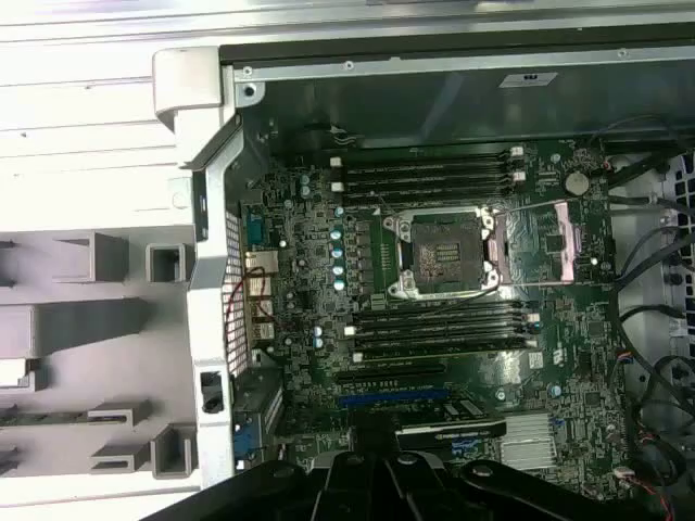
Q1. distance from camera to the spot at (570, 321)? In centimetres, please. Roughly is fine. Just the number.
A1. 36

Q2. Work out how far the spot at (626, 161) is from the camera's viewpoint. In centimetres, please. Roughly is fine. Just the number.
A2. 38

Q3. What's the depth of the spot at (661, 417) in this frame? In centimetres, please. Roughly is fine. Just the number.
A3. 37

